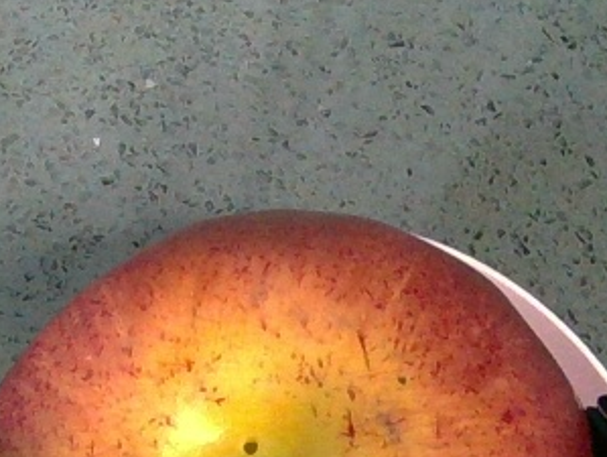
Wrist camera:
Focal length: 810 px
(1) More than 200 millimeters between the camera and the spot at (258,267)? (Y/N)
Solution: N
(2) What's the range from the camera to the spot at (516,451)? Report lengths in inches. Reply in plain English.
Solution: The spot at (516,451) lies at roughly 3.2 inches from the camera.
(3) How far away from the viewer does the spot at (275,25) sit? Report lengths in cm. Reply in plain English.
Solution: From where the picture was taken, the spot at (275,25) is about 23.4 centimeters away.
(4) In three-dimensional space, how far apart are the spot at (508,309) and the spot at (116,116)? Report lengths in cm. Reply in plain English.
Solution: The actual distance between the spot at (508,309) and the spot at (116,116) is close to 14.6 centimeters.
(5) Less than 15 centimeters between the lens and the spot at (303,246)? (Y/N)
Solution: Y
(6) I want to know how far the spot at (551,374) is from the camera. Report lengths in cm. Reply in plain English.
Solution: The distance from the camera to the spot at (551,374) is 9.0 centimeters.
